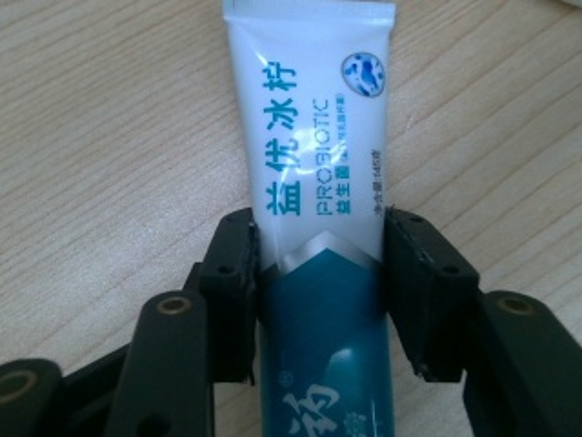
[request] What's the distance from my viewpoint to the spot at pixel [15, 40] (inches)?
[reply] 4.4 inches, roughly.
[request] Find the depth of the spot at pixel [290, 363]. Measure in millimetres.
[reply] Roughly 79 millimetres.
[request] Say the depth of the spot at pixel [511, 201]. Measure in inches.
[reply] The spot at pixel [511, 201] sits about 4.5 inches away.
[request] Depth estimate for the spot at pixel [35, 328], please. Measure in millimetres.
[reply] Close to 110 millimetres.
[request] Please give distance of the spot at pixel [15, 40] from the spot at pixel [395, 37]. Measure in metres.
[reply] They're about 0.110 metres apart.
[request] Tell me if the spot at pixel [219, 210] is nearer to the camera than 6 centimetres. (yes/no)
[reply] no
